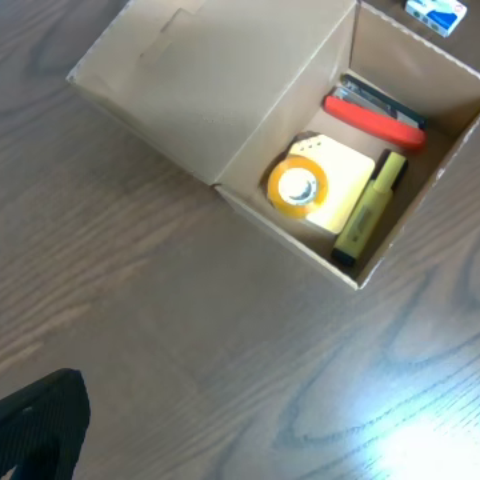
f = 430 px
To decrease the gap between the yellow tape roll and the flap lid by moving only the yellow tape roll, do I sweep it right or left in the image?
Left

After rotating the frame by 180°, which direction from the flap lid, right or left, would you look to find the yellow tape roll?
Left

